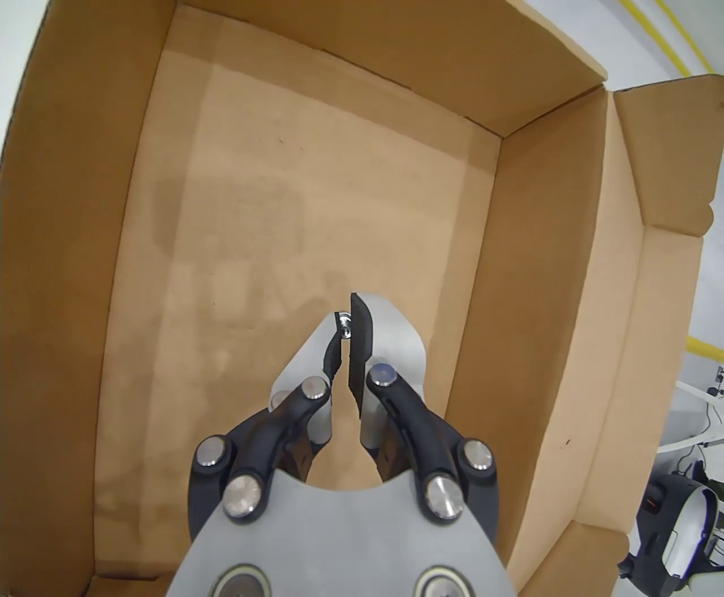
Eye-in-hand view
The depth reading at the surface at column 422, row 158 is 181 mm.
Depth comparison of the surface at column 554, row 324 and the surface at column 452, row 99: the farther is the surface at column 452, row 99.
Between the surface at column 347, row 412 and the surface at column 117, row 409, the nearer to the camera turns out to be the surface at column 117, row 409.
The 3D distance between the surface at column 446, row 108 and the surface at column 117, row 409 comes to 266 mm.
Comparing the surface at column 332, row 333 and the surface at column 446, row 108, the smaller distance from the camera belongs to the surface at column 332, row 333.
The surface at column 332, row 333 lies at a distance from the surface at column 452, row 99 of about 178 mm.
